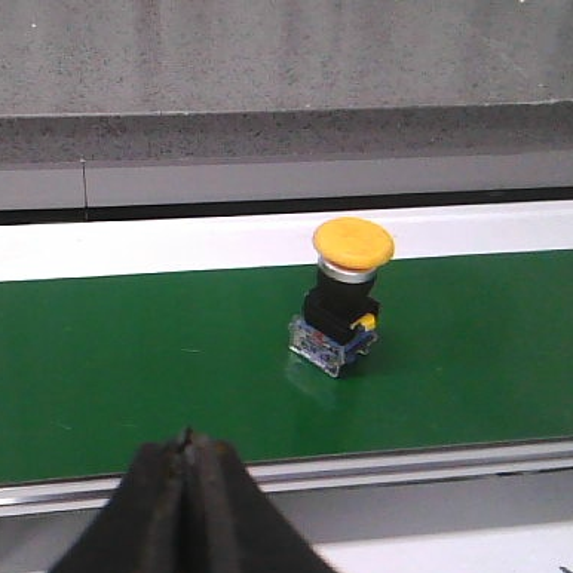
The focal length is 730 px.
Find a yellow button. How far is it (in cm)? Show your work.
Pixel: (354, 244)
Edges: (315, 243), (394, 243)
Span in pixels = 394 − 315 = 79 px
Real span ≈ 3.7 cm
Depth = focal length × real span / span in pixels = 730 × 3.7 / 79 = 34.2 cm
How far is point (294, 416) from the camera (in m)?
0.355
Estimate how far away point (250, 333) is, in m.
0.402
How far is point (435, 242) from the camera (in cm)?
59.0
